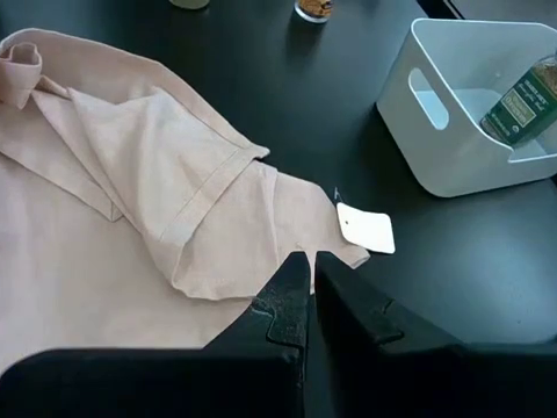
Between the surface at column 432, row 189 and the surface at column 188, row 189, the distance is 20.4 cm.
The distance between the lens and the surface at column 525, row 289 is 30.3 cm.
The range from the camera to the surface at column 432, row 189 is 32.1 cm.
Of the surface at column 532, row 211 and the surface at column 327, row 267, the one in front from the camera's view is the surface at column 327, row 267.
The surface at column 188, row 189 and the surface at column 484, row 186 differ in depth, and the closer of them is the surface at column 188, row 189.
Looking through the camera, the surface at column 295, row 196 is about 28.2 cm away.
